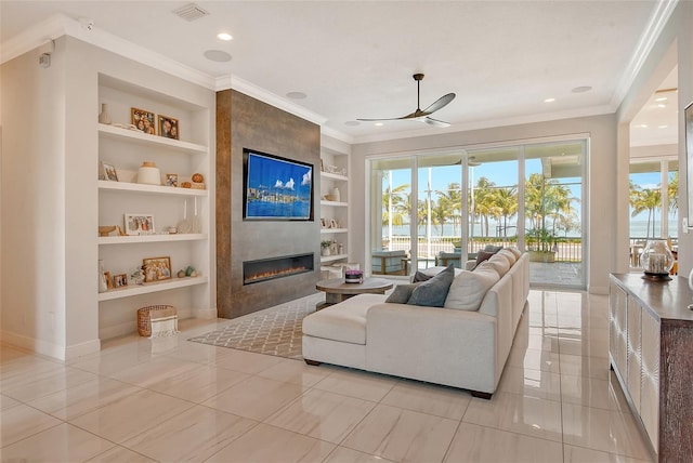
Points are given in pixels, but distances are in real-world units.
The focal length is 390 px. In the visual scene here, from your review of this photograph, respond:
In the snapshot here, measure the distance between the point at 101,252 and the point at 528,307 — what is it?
5.35 m

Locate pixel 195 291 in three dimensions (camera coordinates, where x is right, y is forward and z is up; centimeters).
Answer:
(-197, 515, -78)

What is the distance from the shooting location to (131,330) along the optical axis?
173 inches

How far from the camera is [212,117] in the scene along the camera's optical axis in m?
5.01

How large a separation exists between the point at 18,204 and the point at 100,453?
3.03 m

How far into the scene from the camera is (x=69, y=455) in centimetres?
202

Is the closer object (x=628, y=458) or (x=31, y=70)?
(x=628, y=458)

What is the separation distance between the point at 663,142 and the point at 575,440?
9.55 meters

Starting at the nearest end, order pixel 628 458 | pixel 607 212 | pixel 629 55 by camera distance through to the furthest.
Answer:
pixel 628 458 < pixel 629 55 < pixel 607 212

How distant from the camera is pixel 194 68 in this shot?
464 centimetres

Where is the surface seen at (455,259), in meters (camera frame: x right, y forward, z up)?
(2.13, 7.72, -0.54)

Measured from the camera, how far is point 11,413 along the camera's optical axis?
8.13 ft

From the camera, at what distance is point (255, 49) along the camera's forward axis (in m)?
4.15

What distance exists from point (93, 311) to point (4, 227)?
1384 millimetres

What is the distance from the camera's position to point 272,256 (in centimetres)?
568

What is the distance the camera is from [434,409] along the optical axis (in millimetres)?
2521

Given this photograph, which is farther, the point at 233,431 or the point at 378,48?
the point at 378,48

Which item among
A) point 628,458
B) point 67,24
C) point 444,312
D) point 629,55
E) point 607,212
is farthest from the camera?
point 607,212

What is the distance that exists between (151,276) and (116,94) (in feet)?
6.65

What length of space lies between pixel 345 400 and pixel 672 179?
394 inches

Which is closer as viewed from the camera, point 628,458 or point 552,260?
point 628,458

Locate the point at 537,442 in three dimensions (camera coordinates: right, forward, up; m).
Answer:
(1.03, 2.13, -1.14)

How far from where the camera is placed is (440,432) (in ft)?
7.37
